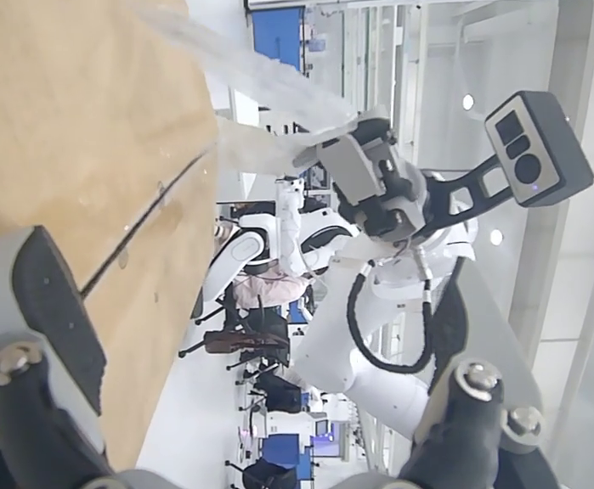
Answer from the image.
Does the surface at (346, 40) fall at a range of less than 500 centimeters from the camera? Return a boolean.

False

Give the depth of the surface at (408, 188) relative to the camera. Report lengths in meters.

Approx. 0.26 meters

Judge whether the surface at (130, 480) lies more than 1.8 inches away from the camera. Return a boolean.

True

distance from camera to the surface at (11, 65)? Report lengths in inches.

Approx. 4 inches

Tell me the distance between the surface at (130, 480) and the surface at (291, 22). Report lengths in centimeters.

Approx. 682 centimeters

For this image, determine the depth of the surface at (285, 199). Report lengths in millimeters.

Approx. 1833 millimeters

